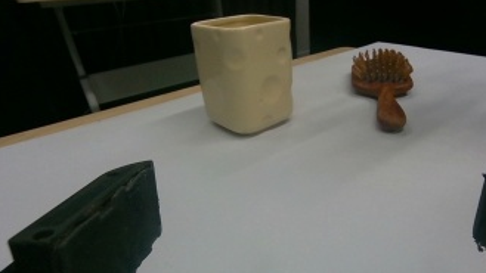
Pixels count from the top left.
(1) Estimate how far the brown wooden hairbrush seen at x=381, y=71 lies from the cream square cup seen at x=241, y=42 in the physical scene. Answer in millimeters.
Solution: ~233 mm.
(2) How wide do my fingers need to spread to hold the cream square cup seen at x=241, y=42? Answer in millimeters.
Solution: ~97 mm.
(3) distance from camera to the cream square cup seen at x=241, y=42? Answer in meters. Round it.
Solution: ~0.29 m.
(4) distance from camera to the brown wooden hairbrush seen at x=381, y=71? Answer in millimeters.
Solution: ~445 mm.
